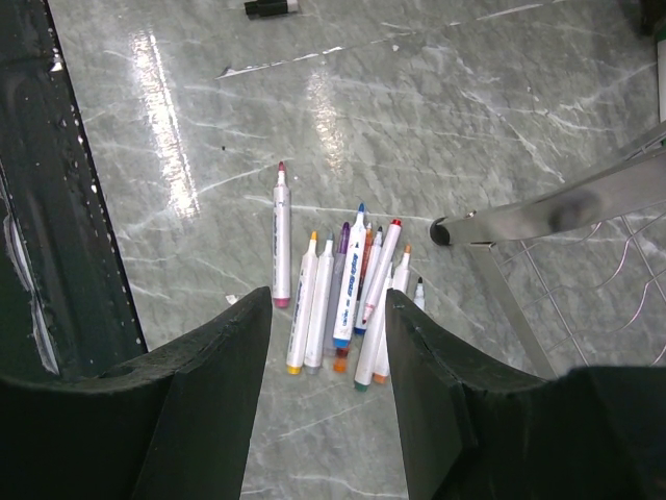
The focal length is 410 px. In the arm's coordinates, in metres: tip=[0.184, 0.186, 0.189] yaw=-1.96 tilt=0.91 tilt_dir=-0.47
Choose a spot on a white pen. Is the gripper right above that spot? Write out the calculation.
White pen: pixel (308, 265)
Spot straight below the gripper: (312, 277)
Offset right in the image: about -0.004 m
Offset up in the image: about 0.010 m
Image right, in the arm's axes = (cos(yaw), sin(yaw)) = (cos(-1.96), sin(-1.96)) = (-0.379, -0.925)
Image up, in the arm's axes = (-sin(yaw), cos(yaw)) = (0.925, -0.379)
Move = offset right * image right + offset up * image up = -0.004 * (-0.379, -0.925) + 0.010 * (0.925, -0.379) = (0.011, 0.000) m
Target = tip + move = (0.184, 0.186) + (0.011, 0.000) = (0.195, 0.186) m
Length of the move = sqrt(0.011^2 + 0.000^2) = 0.011 m
Lined up (within 0.02 m)? 0.011 < 0.02, so yes
